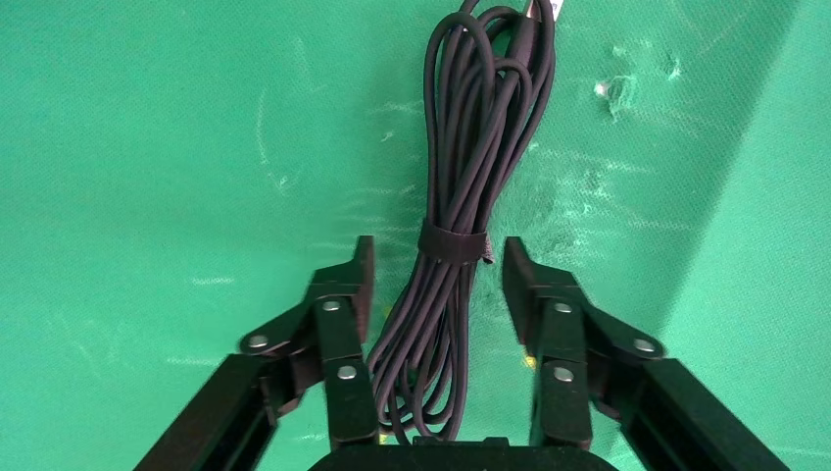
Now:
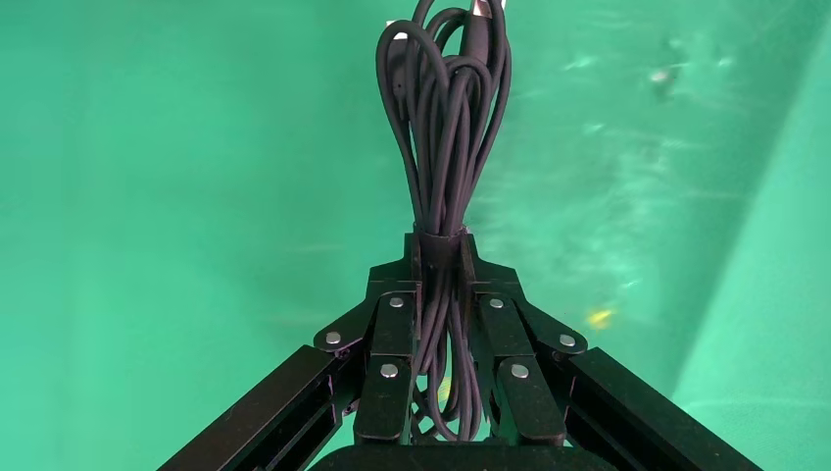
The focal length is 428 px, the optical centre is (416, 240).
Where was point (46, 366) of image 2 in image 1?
out of view
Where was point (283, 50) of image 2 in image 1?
[32, 42]
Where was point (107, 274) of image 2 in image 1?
out of view
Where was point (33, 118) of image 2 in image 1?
out of view
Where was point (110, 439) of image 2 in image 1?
out of view
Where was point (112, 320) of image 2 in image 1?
out of view
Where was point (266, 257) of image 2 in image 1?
[44, 314]
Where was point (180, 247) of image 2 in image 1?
out of view
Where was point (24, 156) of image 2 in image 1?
out of view
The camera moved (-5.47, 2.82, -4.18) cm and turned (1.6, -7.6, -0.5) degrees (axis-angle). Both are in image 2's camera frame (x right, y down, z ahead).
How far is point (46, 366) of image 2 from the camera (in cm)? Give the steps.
In image 1: out of view, so can't triangulate
Depth by eye ≈ 31.0 cm
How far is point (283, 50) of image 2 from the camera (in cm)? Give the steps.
In image 1: (32, 42)
Lens distortion: small
Without the rotation = (32, 42) rotated by (-1.6, 7.6, 0.5) degrees = (129, 72)
Disparity in x = 129 - 283 = -154 px
Pixels from centre = 129 - 416 = -287 px
Depth = (focal length × move right - pixels from centre × move ahead) / disparity = (428 × (-5.47) - (-287) × (-4.18)) / (-154) = (-2341.16 - 1199.66) / (-154) = -3540.82 / (-154) = 23.0 cm
